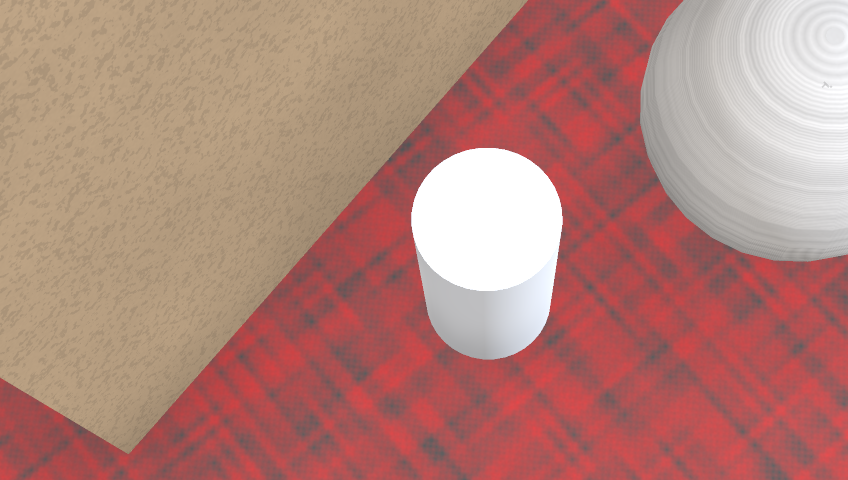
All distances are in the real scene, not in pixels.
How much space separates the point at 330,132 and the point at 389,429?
7.6cm

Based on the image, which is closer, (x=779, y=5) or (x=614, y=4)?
(x=779, y=5)

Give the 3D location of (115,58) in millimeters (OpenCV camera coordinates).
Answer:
(-47, -28, 212)

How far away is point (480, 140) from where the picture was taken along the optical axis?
1.175 ft

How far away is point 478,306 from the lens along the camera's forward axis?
0.958 ft

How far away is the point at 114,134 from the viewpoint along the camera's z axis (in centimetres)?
22.7

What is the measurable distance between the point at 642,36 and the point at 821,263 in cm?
7.5

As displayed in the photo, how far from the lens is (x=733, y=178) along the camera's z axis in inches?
11.59

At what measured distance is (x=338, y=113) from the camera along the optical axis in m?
0.306

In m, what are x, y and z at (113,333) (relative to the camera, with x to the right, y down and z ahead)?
(-0.063, 0.019, 0.281)

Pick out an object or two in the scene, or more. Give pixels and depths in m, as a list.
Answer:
- cylinder (487,250): 0.282 m

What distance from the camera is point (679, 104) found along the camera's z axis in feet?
0.982

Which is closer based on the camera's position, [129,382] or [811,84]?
[811,84]

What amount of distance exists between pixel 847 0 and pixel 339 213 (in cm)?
13.5

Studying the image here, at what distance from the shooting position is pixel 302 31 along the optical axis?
10.32 inches

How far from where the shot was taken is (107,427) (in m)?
0.313

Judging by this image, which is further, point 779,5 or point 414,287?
point 414,287

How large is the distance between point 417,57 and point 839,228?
0.104 metres
